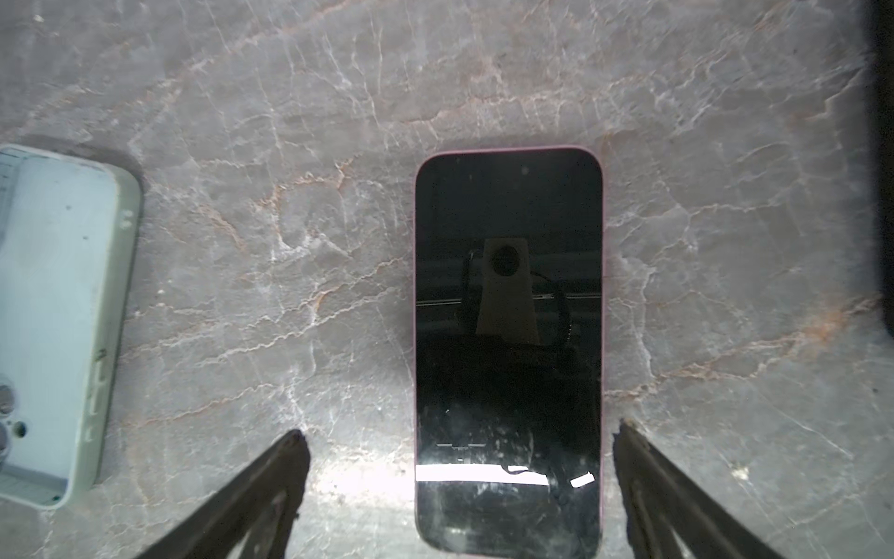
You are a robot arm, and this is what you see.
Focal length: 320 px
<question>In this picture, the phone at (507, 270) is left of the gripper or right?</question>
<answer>right</answer>
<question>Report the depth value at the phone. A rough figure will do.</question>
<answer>120 mm</answer>
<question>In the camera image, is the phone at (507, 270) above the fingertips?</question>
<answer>yes</answer>
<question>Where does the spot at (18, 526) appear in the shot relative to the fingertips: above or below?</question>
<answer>below</answer>
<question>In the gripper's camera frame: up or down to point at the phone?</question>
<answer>up</answer>
